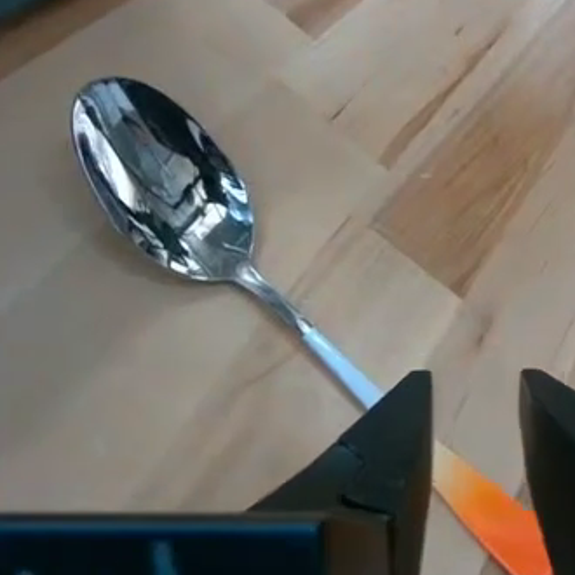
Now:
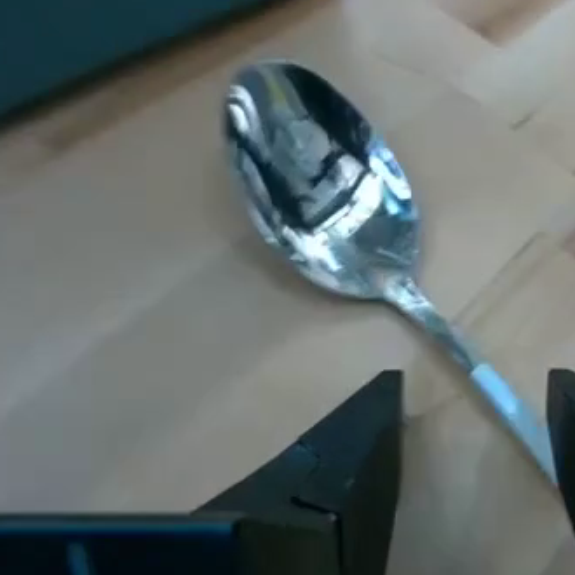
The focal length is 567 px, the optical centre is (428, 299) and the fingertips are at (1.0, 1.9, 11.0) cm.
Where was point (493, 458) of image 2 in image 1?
[322, 399]
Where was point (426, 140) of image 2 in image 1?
[254, 133]
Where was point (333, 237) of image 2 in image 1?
[190, 241]
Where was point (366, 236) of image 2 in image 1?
[216, 236]
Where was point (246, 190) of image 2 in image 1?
[108, 199]
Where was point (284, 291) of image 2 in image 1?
[140, 278]
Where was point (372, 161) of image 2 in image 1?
[220, 181]
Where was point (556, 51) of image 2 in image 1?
[363, 45]
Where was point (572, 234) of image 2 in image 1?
[376, 215]
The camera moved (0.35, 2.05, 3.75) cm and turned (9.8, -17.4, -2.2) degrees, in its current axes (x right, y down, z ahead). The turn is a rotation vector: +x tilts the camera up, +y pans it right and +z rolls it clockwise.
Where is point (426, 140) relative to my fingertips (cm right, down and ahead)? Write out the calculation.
In image 1: (254, 133)
Lens distortion: small
Without the rotation = (254, 133) rotated by (-9.8, 17.4, 2.2) degrees = (439, 237)
Shift in y = 237 - 140 = 97 px
Pixels from centre = 237 - 299 = -62 px
Depth = (focal length * move down - pixels from centre * move ahead) / shift = (567 * 2.05 - (-62) * 3.75) / 97 = (1162.35 - (-232.5)) / 97 = 1394.85 / 97 = 14.4 cm
Right of the camera = (x - centre x) * depth / focal length = (426 - 428) * 14.4 / 567 = -0.1 cm
Down from the camera = (y - centre y) * depth / focal length = (140 - 299) * 14.4 / 567 = -4.0 cm
From the fingertips = (right, down, depth) - fingertips = (-0.1, -4.0, 14.4) - (1.0, 1.9, 11.0) = (-1.1, -5.9, 3.4) cm
Between the fingers? no
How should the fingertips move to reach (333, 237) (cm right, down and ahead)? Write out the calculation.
In image 1: (190, 241)
Lens distortion: small
Without the rotation = (190, 241) rotated by (-9.8, 17.4, 2.2) degrees = (376, 334)
Shift in y = 334 - 237 = 97 px
Pixels from centre = 334 - 299 = 35 px
Depth = (focal length * move down - pixels from centre * move ahead) / shift = (567 * 2.05 - 35 * 3.75) / 97 = (1162.35 - 131.25) / 97 = 1031.1 / 97 = 10.6 cm
Right of the camera = (x - centre x) * depth / focal length = (333 - 428) * 10.6 / 567 = -1.8 cm
Down from the camera = (y - centre y) * depth / focal length = (237 - 299) * 10.6 / 567 = -1.2 cm
From the fingertips = (right, down, depth) - fingertips = (-1.8, -1.2, 10.6) - (1.0, 1.9, 11.0) = (-2.8, -3.1, -0.4) cm
Between the fingers? no
